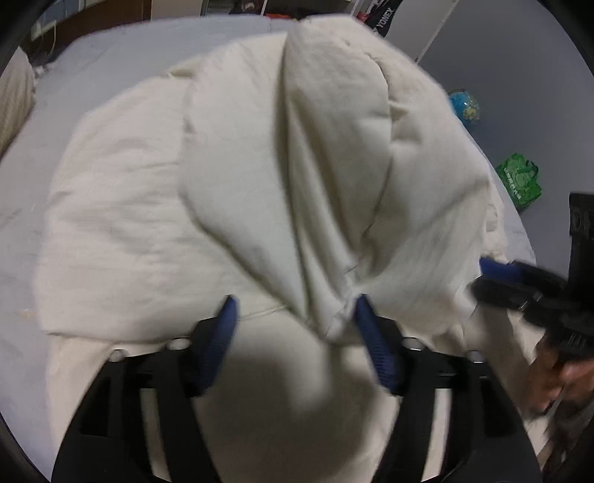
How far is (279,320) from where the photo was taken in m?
0.14

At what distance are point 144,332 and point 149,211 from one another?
8.5cm

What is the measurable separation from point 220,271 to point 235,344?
48 mm

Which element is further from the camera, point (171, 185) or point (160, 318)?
point (171, 185)

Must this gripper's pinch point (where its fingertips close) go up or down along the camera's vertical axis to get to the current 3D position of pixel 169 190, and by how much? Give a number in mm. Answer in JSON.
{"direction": "up", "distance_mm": 74}

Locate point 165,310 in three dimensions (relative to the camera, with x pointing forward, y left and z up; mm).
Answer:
(121, 81, -42)

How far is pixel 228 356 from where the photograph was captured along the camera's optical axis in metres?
0.12

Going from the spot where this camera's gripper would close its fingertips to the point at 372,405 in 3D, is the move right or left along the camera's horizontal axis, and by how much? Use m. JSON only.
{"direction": "right", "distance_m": 0.055}

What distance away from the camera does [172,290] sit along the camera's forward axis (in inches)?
5.05

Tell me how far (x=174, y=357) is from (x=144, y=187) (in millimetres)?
136

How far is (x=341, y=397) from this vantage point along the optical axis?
0.409 ft

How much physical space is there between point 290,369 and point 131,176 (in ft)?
0.61

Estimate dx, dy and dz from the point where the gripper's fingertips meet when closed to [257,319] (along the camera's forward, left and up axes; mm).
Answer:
(10, 25, -15)

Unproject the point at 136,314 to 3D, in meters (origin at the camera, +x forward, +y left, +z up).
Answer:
(0.109, 0.097, -0.043)

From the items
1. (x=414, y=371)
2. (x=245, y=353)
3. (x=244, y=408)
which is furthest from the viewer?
(x=245, y=353)

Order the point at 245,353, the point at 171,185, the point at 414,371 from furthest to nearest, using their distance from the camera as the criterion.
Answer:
the point at 171,185
the point at 245,353
the point at 414,371

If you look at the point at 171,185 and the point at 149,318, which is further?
the point at 171,185

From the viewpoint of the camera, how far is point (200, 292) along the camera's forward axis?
0.443ft

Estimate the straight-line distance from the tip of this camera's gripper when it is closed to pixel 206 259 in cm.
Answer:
6.6

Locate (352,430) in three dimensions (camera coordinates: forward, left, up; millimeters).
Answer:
(110, -37, -124)

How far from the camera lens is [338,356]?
0.466 ft

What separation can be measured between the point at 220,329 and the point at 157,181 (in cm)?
12.8

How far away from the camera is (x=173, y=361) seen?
63mm

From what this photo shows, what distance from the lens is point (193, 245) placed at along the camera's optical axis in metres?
0.14

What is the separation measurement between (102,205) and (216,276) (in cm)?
11.7

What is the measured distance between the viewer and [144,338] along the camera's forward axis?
0.10 meters

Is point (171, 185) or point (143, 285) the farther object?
point (171, 185)
